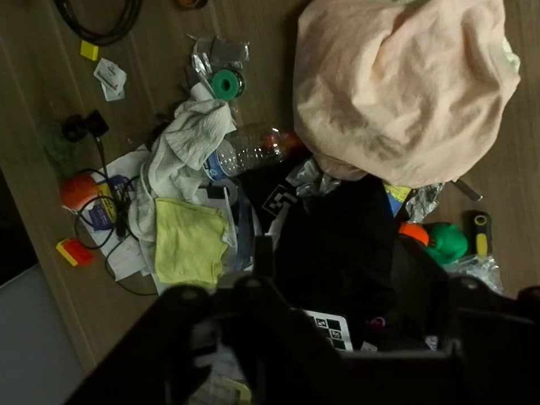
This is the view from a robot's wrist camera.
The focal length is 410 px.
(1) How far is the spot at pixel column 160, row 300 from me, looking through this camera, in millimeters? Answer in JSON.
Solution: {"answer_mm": 114}
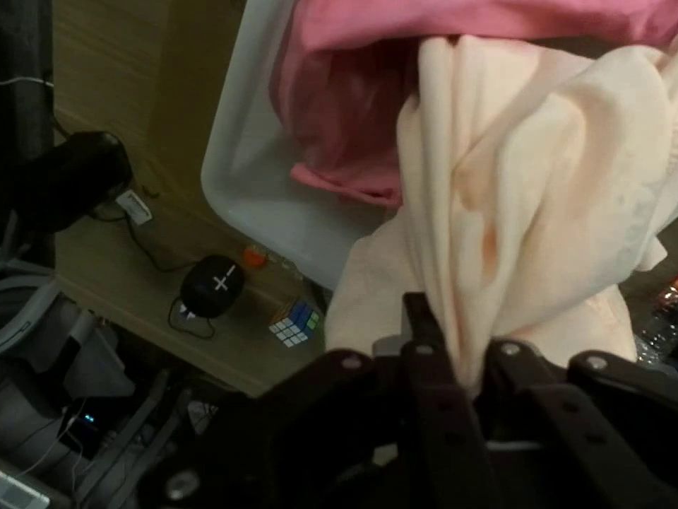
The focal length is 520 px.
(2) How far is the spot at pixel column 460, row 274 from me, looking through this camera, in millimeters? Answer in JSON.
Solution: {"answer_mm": 146}
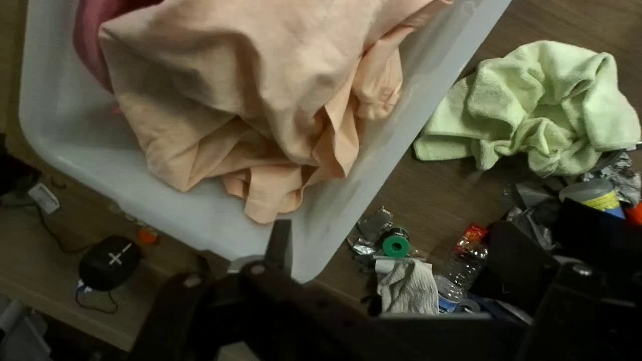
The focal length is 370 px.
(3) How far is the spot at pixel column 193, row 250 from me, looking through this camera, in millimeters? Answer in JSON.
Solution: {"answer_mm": 795}
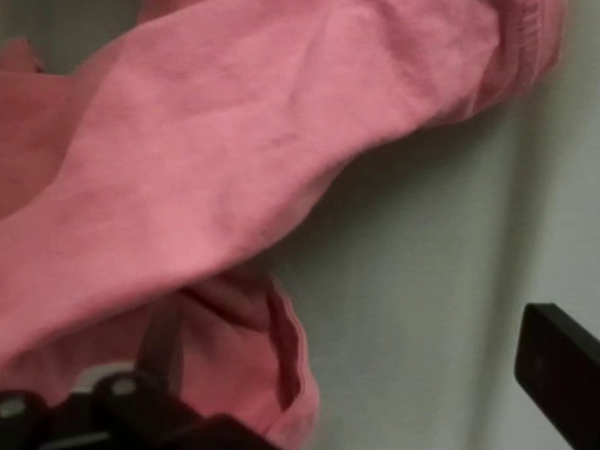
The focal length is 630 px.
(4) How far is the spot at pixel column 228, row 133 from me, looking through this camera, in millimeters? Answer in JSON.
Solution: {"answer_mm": 185}
